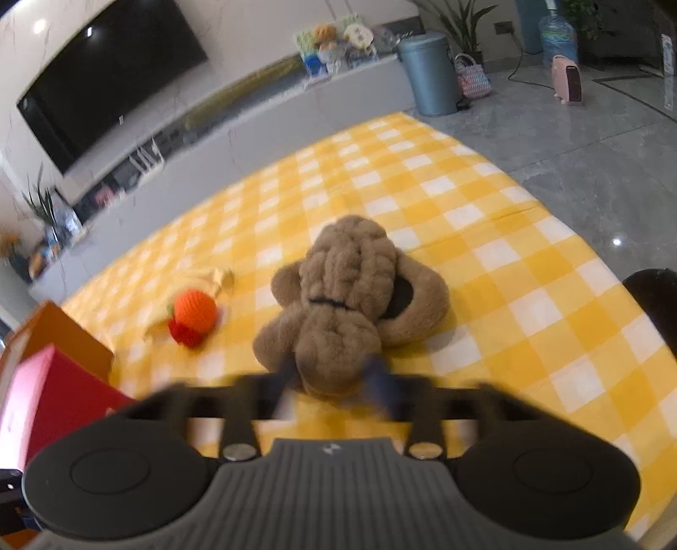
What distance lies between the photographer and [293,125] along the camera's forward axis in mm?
1357

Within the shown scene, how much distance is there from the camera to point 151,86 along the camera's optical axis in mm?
1148

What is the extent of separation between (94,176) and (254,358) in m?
2.01

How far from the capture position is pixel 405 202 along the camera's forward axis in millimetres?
269

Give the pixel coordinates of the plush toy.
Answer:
(347, 288)

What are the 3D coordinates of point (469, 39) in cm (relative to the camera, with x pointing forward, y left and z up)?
(114.7, -68.8, 125.8)

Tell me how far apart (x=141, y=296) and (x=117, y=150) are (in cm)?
164.6

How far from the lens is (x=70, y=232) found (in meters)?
1.51

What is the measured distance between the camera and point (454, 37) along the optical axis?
1170 millimetres

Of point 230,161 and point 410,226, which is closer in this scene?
point 410,226

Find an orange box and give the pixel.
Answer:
(55, 334)

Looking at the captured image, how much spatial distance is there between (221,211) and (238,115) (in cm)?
130.4

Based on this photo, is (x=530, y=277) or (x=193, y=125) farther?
(x=193, y=125)

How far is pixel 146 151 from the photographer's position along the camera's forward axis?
141.8 cm

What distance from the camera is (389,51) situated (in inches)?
49.36

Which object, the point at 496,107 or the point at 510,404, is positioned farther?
the point at 496,107

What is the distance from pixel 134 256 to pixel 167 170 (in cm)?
116.3

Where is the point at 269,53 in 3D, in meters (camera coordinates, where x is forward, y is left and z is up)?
(1.258, 0.333, 1.169)

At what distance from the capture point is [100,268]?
1.63 metres
